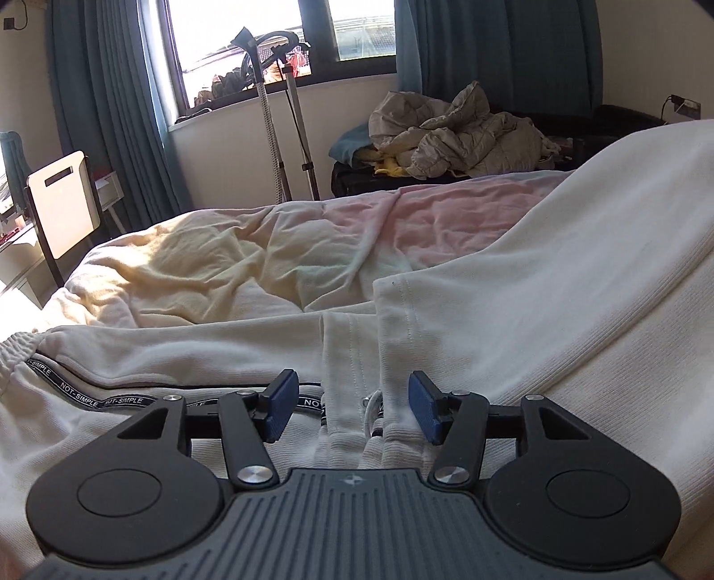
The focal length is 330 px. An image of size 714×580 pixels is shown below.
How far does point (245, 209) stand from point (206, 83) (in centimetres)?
160.1

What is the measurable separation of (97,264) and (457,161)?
1.06 meters

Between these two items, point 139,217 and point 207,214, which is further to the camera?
point 139,217

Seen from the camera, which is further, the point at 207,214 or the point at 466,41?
the point at 466,41

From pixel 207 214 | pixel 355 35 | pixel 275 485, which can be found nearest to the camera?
pixel 275 485

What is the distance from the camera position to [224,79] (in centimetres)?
145.4

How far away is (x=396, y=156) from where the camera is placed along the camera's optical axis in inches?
44.94

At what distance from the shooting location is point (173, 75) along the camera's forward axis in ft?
4.31

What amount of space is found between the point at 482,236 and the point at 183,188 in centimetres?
161.2

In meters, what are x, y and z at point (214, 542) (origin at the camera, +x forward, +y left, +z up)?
(0.041, 0.023, -0.040)

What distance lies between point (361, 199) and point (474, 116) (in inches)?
34.53

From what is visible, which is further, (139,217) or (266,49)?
(139,217)

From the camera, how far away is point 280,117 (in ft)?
4.46

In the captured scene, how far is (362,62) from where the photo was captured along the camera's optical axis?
52.50 inches

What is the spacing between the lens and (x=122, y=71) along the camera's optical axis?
1.06 meters

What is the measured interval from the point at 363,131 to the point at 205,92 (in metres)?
0.98

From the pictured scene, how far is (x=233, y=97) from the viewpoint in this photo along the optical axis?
1.39 m

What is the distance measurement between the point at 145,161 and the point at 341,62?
1092mm

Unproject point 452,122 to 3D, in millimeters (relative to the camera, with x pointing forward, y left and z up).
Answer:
(1031, -353, 621)

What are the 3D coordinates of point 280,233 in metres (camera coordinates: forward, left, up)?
(0.394, 0.087, 0.078)

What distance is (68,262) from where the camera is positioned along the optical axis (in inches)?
40.65

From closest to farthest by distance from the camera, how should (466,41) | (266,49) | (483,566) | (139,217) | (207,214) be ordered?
(483,566)
(207,214)
(266,49)
(466,41)
(139,217)

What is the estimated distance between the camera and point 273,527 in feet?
0.15
